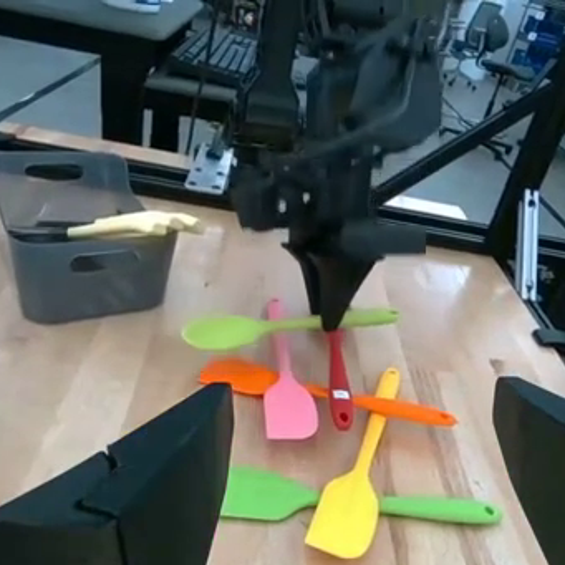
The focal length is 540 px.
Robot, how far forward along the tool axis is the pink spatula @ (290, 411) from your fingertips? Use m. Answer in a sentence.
Depth-wise, along the approach, the pink spatula @ (290, 411) lies in front of the fingers by 0.246 meters.
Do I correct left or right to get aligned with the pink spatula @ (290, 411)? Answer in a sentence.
To grasp the pink spatula @ (290, 411), the jaws have to slide left.
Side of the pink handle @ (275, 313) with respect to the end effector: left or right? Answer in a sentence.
In this image, the pink handle @ (275, 313) sits on the gripper's left.
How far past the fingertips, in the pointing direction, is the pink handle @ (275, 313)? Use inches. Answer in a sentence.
The forward distance from the fingertips along the approach axis to the pink handle @ (275, 313) is 15.1 inches.
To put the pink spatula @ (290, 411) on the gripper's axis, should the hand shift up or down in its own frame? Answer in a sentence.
In the gripper's own frame, pointing straight at the pink spatula @ (290, 411) requires the gripper to move down.
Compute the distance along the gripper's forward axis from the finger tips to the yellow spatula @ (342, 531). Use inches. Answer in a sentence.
Looking down the gripper's axis, the fingertips are behind the yellow spatula @ (342, 531) by 6.4 inches.
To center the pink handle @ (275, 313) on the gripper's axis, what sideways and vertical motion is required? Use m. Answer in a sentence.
To line the gripper up with the pink handle @ (275, 313) in its own frame, it should move 0.045 meters left and 0.129 meters down.
